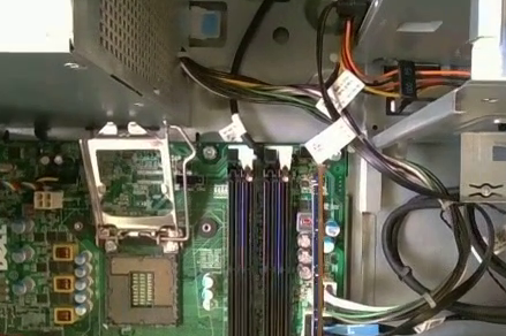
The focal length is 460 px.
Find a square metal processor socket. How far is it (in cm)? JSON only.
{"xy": [141, 281], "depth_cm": 26.6}
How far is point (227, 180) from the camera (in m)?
0.263
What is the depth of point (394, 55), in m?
0.246
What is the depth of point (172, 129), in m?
0.241
